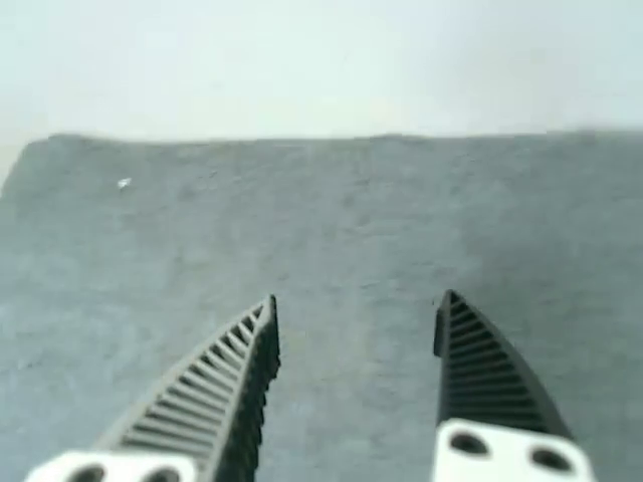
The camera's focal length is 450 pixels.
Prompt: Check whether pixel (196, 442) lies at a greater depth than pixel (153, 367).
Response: no

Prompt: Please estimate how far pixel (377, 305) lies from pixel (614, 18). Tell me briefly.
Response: The direct distance between pixel (377, 305) and pixel (614, 18) works out to 10.2 inches.

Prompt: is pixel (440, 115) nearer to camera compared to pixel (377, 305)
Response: no

